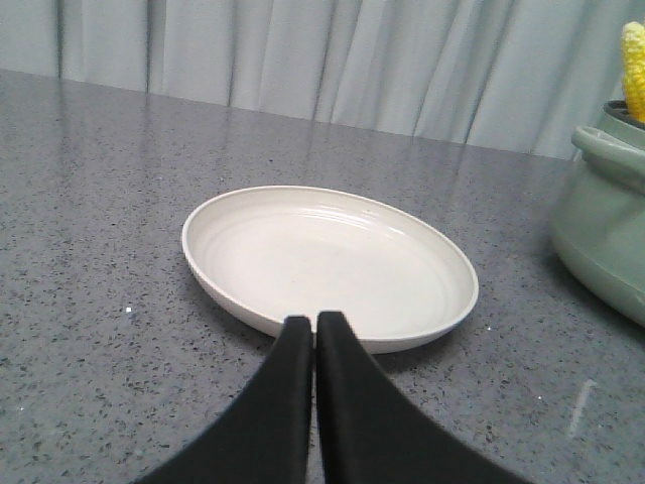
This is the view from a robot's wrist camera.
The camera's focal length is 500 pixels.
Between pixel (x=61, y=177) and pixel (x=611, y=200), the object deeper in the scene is pixel (x=61, y=177).
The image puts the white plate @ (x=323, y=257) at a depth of 362 mm.
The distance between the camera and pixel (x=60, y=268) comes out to 311 mm.
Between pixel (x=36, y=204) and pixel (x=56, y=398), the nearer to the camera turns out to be pixel (x=56, y=398).
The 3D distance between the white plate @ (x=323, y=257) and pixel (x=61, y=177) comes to 240 mm.
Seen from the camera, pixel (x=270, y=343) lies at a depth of 278 mm.
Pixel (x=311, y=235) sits 386 mm from the camera.
